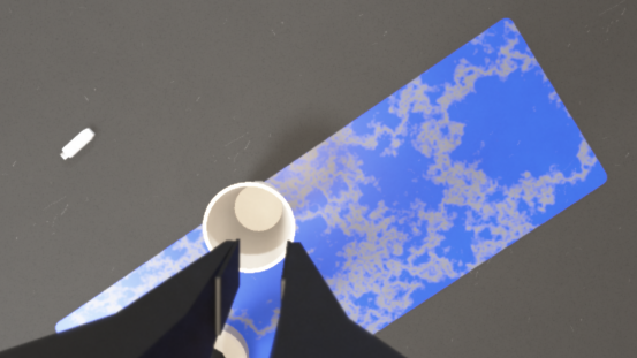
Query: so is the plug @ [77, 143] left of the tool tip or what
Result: yes
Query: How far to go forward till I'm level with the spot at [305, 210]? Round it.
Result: 38 centimetres along the approach axis.
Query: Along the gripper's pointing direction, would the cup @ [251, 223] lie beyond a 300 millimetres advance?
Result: yes
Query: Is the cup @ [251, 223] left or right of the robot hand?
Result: Confirmed: left.
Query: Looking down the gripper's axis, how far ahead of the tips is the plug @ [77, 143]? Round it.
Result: Close to 37 centimetres.
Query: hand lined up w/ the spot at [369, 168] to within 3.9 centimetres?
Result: no
